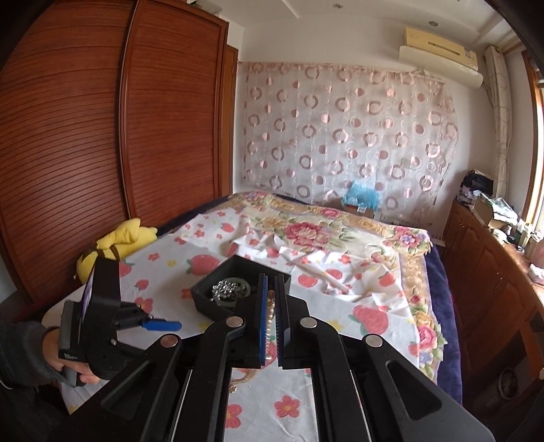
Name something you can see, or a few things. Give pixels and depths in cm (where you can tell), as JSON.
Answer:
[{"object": "floral quilt", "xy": [323, 234], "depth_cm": 120.7}, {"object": "yellow plush toy", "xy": [115, 241], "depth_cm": 62.2}, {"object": "golden bead necklace", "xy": [270, 316]}]

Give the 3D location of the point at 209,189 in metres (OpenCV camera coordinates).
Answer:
(-0.441, -0.282, 1.427)

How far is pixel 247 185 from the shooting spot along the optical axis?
8.168 ft

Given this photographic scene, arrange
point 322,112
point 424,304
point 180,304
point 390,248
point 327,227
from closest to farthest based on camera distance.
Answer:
point 180,304
point 424,304
point 390,248
point 327,227
point 322,112

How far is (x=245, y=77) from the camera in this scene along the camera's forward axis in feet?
6.284

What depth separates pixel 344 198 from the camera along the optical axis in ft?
6.639

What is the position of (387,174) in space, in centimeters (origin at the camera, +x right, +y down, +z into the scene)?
(112.7, -53.6, 176.9)

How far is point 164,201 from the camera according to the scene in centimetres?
107.9

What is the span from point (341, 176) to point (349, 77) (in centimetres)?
103.0

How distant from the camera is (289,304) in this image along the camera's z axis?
0.304 ft

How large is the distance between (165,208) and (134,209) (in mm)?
219

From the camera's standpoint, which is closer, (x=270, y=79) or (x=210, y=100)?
(x=210, y=100)

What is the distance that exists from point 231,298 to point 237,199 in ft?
3.821

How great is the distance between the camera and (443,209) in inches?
61.65

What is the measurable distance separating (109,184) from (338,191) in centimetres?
197.1

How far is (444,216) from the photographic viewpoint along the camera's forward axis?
1.581m

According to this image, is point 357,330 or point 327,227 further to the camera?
point 327,227

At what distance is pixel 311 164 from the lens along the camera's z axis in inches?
81.29
